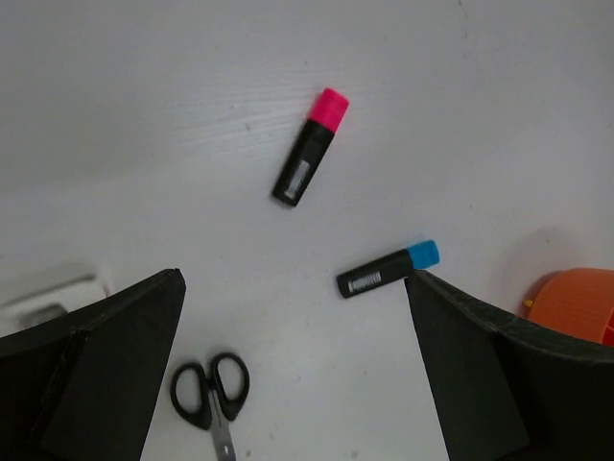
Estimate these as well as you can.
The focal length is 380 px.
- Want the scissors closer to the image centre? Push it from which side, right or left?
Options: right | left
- left
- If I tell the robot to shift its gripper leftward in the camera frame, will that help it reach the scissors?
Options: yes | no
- yes
